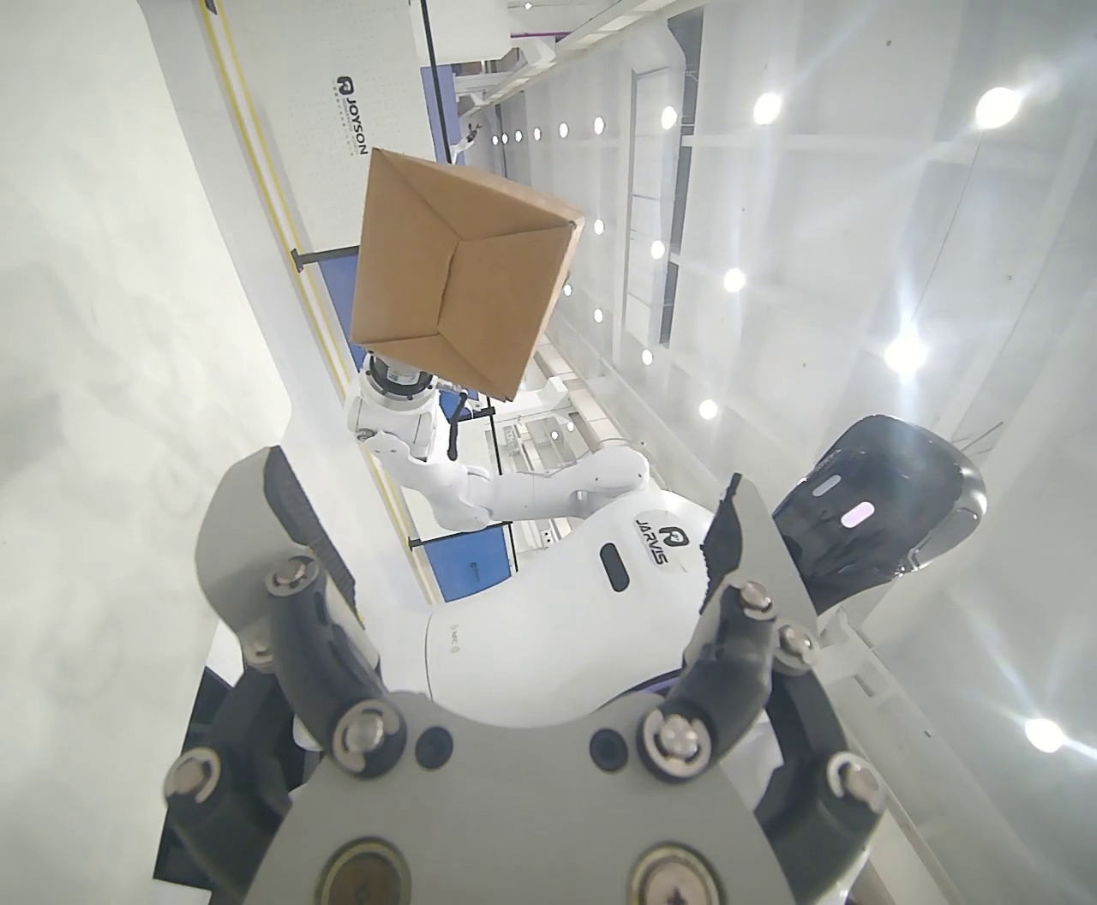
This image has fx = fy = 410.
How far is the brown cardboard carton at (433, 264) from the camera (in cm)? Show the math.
Physical size ≈ 8.4 cm
Opposite edges: (361, 239), (553, 306)
Size in pixels = √((553 - 361)² + (306 - 239)²) = 203 px
Distance = focal length · physical size / size in pixels = 410 · 8.4 / 203 = 17.0 cm
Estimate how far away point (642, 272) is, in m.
6.456
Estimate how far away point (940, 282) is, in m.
3.332
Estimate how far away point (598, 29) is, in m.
5.032
